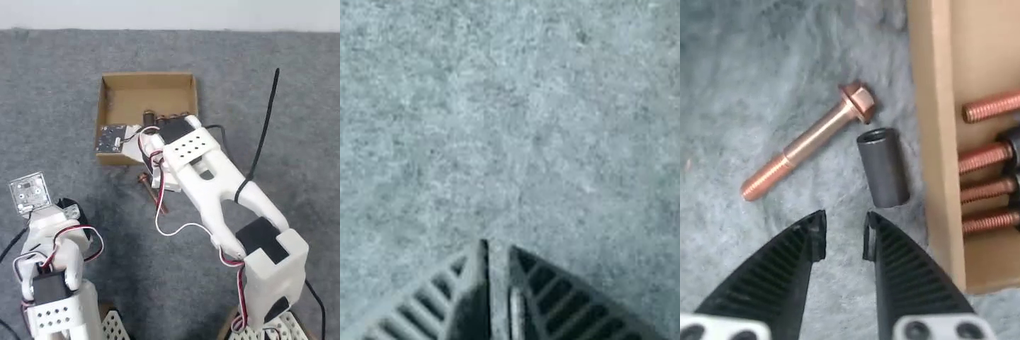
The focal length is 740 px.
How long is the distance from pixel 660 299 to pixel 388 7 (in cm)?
10.7

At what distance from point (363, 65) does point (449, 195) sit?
4.4cm

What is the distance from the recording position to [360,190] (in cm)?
18.5

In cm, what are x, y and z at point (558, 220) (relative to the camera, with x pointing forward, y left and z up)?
(18.3, -1.2, -1.2)

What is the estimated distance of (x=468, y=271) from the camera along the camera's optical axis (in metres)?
0.124

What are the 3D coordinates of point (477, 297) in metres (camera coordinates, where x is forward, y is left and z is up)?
(0.121, 0.005, -0.021)

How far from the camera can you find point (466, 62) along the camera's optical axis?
201 millimetres

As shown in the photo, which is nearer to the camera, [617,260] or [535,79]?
[617,260]

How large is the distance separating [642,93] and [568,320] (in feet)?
0.334

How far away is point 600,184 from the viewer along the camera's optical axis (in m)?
0.188

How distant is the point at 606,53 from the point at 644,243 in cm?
5.6

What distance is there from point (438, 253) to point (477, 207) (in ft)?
0.049

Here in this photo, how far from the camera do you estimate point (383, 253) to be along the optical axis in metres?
0.179

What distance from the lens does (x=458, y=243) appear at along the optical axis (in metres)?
0.180

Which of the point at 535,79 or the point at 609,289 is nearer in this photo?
the point at 609,289

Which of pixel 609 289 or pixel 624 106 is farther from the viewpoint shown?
pixel 624 106

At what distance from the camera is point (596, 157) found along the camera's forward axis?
0.626ft

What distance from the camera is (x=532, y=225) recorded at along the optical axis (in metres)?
0.183

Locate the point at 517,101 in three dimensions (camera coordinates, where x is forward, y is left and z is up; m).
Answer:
(0.197, -0.002, 0.018)

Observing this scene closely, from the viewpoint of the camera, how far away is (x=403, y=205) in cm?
18.4

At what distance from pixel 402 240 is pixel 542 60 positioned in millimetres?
62
